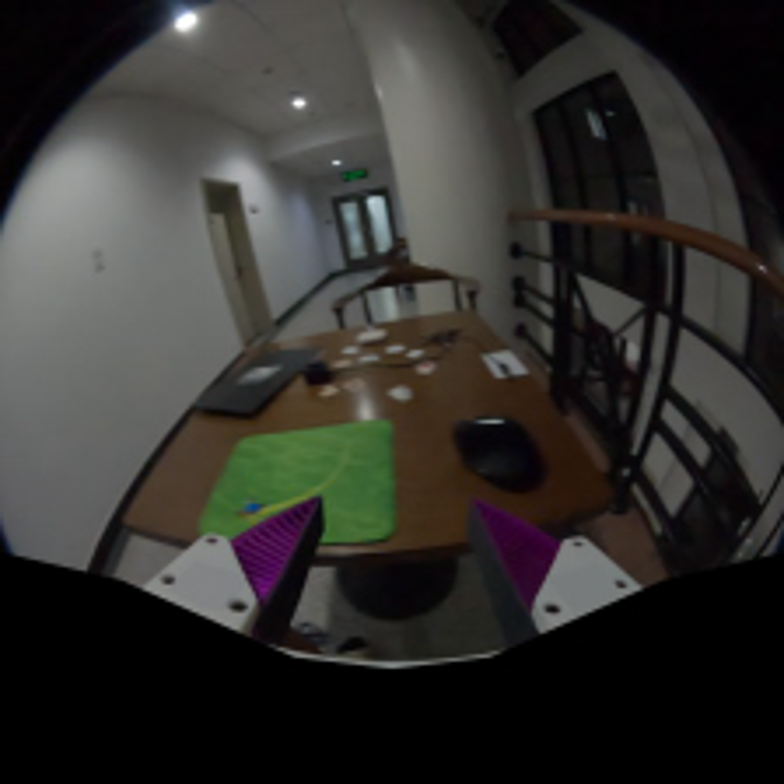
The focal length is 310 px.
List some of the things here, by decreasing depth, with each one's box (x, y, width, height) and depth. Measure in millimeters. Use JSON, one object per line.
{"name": "wooden chair", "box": [332, 262, 148, 67], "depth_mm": 1430}
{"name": "black laptop", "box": [196, 350, 122, 66], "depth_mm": 612}
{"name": "white card", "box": [483, 350, 45, 28], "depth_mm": 542}
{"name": "white card", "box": [388, 385, 25, 17], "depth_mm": 520}
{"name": "green cloth", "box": [200, 420, 196, 122], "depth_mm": 381}
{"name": "black computer mouse", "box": [455, 416, 91, 78], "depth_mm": 308}
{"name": "small white piece", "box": [144, 536, 115, 98], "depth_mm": 66}

